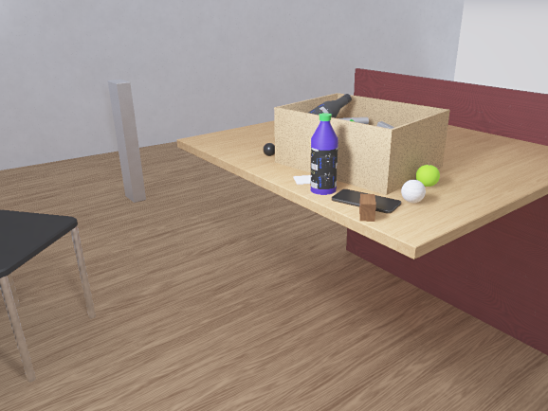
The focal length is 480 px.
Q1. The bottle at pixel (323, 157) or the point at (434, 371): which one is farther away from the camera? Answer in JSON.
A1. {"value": "point at (434, 371)"}

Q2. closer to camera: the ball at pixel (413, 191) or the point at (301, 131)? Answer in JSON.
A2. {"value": "ball at pixel (413, 191)"}

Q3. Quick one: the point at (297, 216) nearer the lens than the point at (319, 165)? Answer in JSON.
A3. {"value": false}

